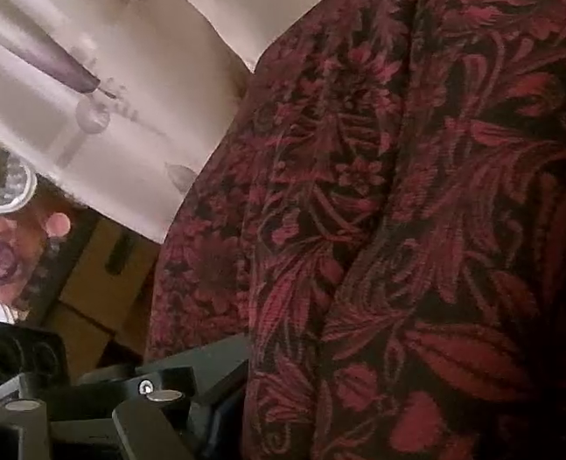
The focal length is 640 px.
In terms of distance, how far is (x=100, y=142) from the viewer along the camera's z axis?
4.016ft

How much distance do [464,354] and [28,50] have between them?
3.405ft

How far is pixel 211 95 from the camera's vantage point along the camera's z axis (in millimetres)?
782

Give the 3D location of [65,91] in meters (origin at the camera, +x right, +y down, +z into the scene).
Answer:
(-0.410, -0.248, 1.140)

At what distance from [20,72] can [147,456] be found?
1219 millimetres

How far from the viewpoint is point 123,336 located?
4.213 feet

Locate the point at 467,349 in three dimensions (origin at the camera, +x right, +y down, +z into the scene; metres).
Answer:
(0.021, 0.014, 0.074)

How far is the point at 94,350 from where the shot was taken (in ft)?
4.153

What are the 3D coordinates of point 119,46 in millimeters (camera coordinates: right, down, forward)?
(-203, -215, 748)

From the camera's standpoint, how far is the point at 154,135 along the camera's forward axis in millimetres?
839

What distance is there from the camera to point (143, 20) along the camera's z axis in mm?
749

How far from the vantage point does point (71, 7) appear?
28.57 inches

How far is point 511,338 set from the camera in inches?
2.88

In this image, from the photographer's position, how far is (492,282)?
75 mm
